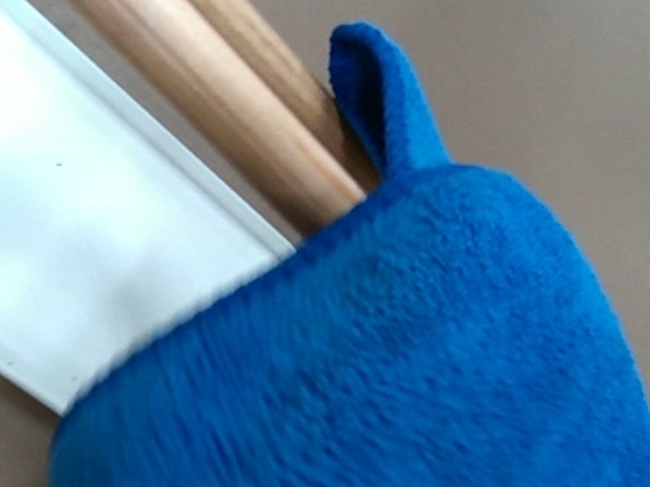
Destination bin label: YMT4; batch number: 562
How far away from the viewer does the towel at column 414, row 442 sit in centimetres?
10.0
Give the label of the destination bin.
YMT4
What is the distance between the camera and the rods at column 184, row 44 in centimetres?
11.4
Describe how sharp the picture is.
Soft and somewhat blurry
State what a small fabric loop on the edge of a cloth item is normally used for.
It is normally used for hanging the item on a hook.
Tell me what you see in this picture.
A fuzzy blue cloth item with a small loop covers part of a white panel and some wooden rods, against a plain brownish background.
